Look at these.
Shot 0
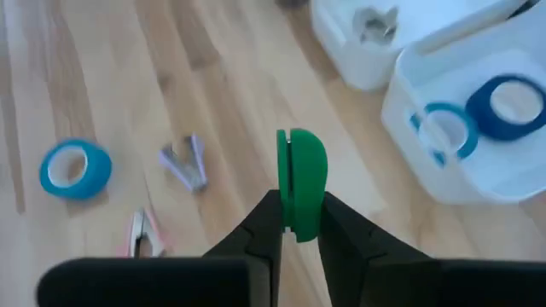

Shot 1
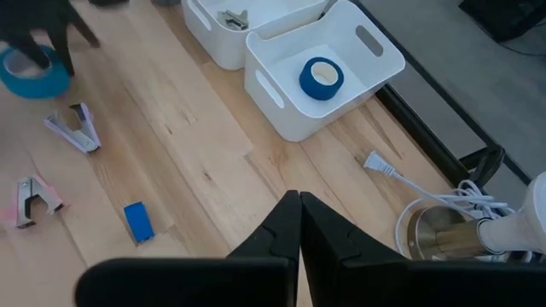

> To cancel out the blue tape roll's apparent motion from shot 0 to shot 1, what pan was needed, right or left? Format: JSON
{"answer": "right"}
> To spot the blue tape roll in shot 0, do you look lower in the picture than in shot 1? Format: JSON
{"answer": "yes"}
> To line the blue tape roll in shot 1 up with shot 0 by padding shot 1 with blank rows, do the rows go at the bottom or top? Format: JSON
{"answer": "top"}
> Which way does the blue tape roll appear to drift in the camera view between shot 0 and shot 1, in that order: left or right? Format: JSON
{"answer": "right"}
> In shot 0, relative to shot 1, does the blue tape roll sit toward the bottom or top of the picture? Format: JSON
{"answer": "bottom"}
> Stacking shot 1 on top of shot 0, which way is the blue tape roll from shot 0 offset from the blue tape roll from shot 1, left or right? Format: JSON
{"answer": "left"}
